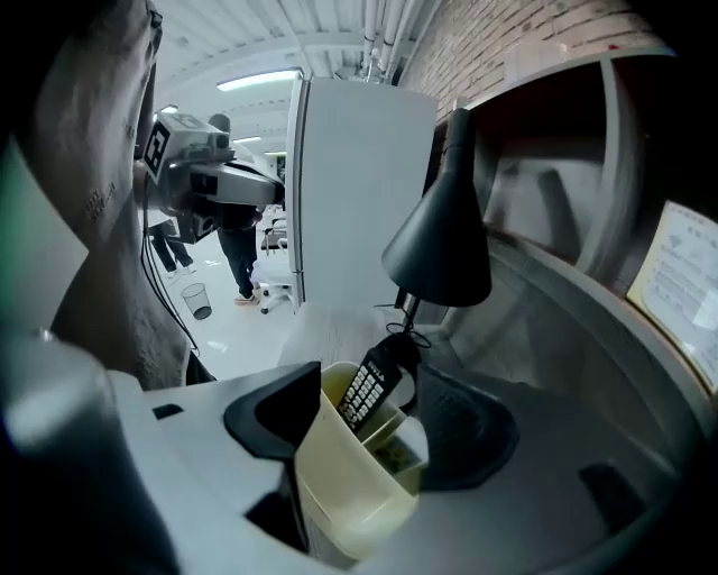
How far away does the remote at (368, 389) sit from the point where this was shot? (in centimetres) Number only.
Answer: 18.9
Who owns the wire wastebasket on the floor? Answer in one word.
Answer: Unknown
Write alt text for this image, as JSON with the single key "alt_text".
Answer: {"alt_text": "Wide-angle view from a gripper holding a pale yellow container with a black remote in it, near a black lamp on a desk"}
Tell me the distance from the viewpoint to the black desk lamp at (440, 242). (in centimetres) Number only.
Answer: 16.1
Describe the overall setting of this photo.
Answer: This is a fisheye view of an indoor workspace with a white floor, bright ceiling lights and a brick wall at the upper right. A desk with shelving is on the right and a tall, pale cabinet-like object stands in the middle. People are partly visible in the background on the left, near a white chair.
